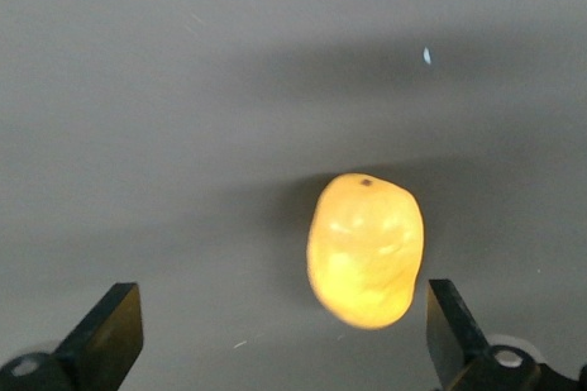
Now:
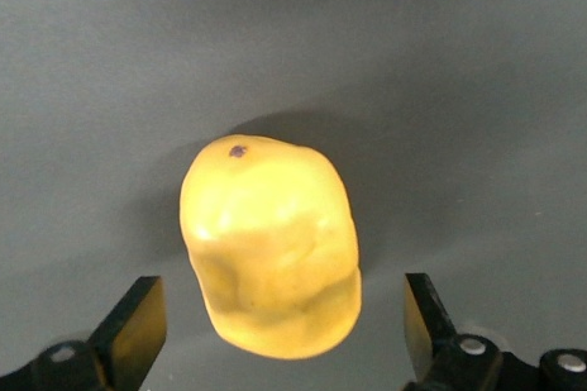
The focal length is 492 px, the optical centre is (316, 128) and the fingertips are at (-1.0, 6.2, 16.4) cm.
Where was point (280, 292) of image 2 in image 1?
[376, 270]
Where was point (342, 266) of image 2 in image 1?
[413, 262]
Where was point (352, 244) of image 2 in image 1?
[420, 251]
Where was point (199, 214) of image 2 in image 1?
[337, 215]
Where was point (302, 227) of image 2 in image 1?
[396, 234]
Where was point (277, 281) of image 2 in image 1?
[375, 263]
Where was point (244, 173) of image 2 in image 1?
[369, 196]
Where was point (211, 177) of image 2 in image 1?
[347, 195]
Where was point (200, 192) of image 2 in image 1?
[338, 203]
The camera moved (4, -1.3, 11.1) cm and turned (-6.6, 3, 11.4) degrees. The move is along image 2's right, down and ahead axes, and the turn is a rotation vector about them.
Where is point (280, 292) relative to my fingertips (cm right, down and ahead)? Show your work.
Match in image 1: (376, 270)
Lens distortion: small
Without the rotation = (376, 270) rotated by (6.6, -3, -11.4) degrees = (369, 198)
Disparity in y = 198 - 292 = -94 px
Pixels from centre = 198 - 128 = 70 px
Depth = (focal length * move down - pixels from centre * move ahead) / disparity = (492 * (-1.3) - 70 * 11.1) / (-94) = (-639.6 - 777) / (-94) = -1416.6 / (-94) = 15.1 cm
Right of the camera = (x - centre x) * depth / focal length = (280 - 316) * 15.1 / 492 = -1.1 cm
Down from the camera = (y - centre y) * depth / focal length = (292 - 128) * 15.1 / 492 = 5.0 cm
Offset = (right, down, depth) - fingertips = (-1.1, 5.0, 15.1) - (-1.0, 6.2, 16.4) = (-0.1, -1.2, -1.3) cm
If I closed now, would that point be between the fingertips? maybe
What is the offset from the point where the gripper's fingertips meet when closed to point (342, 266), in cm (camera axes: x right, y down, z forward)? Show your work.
Match in image 1: (413, 262)
Lens distortion: small
Without the rotation = (413, 262) rotated by (6.6, -3, -11.4) degrees = (403, 184)
Disparity in y = 184 - 266 = -82 px
Pixels from centre = 184 - 128 = 56 px
Depth = (focal length * move down - pixels from centre * move ahead) / disparity = (492 * (-1.3) - 56 * 11.1) / (-82) = (-639.6 - 621.6) / (-82) = -1261.2 / (-82) = 15.4 cm
Right of the camera = (x - centre x) * depth / focal length = (342 - 316) * 15.4 / 492 = 0.8 cm
Down from the camera = (y - centre y) * depth / focal length = (266 - 128) * 15.4 / 492 = 4.3 cm
Offset = (right, down, depth) - fingertips = (0.8, 4.3, 15.4) - (-1.0, 6.2, 16.4) = (1.8, -1.9, -1.0) cm
If I closed now, would that point be between the fingertips? no
